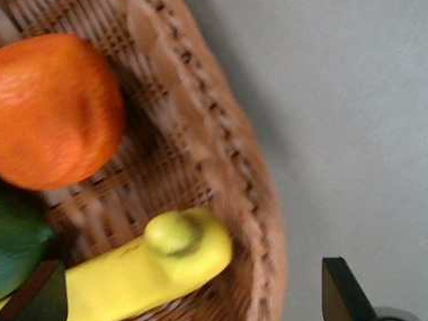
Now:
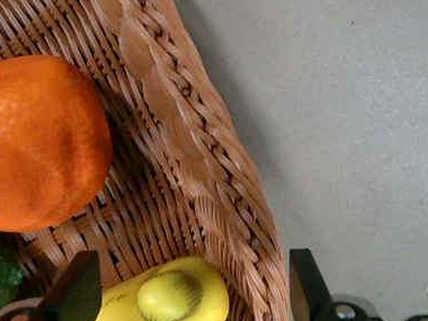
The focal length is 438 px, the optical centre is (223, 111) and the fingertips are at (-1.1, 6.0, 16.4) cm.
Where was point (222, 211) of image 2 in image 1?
[222, 167]
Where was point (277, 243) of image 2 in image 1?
[271, 191]
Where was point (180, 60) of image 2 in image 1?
[180, 29]
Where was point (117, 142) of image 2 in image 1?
[130, 112]
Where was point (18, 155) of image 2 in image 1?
[41, 118]
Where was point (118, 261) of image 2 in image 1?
[134, 222]
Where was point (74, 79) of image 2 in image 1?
[88, 52]
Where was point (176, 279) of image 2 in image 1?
[180, 216]
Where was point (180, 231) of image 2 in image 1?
[189, 193]
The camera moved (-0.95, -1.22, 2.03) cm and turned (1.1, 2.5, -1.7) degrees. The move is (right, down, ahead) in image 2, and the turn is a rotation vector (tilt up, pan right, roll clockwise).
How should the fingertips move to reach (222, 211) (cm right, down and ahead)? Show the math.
In image 1: (222, 167)
Lens distortion: small
Corrected for the turn = (222, 167) rotated by (-1.1, -2.5, 1.7) degrees = (201, 175)
Disparity in y = 175 - 211 = -36 px
Pixels from centre = 175 - 111 = 64 px
Depth = (focal length × move down - pixels from centre × move ahead) / disparity = (438 × (-1.22) - 64 × 2.03) / (-36) = (-534.36 - 129.92) / (-36) = -664.28 / (-36) = 18.5 cm
Right of the camera = (x - centre x) × depth / focal length = (222 - 223) × 18.5 / 438 = 0.0 cm
Down from the camera = (y - centre y) × depth / focal length = (211 - 111) × 18.5 / 438 = 4.2 cm
From the fingertips = (right, down, depth) - fingertips = (0.0, 4.2, 18.5) - (-1.1, 6.0, 16.4) = (1.1, -1.8, 2.1) cm
Is that point where the fingertips would close? no
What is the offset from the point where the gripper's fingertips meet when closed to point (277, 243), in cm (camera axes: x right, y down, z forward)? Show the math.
In image 1: (271, 191)
Lens distortion: small
Corrected for the turn = (271, 191) rotated by (-1.1, -2.5, 1.7) degrees = (249, 201)
Disparity in y = 201 - 243 = -42 px
Pixels from centre = 201 - 111 = 90 px
Depth = (focal length × move down - pixels from centre × move ahead) / disparity = (438 × (-1.22) - 90 × 2.03) / (-42) = (-534.36 - 182.7) / (-42) = -717.06 / (-42) = 17.1 cm
Right of the camera = (x - centre x) × depth / focal length = (277 - 223) × 17.1 / 438 = 2.1 cm
Down from the camera = (y - centre y) × depth / focal length = (243 - 111) × 17.1 / 438 = 5.2 cm
From the fingertips = (right, down, depth) - fingertips = (2.1, 5.2, 17.1) - (-1.1, 6.0, 16.4) = (3.2, -0.8, 0.7) cm
Is that point where the fingertips would close? maybe
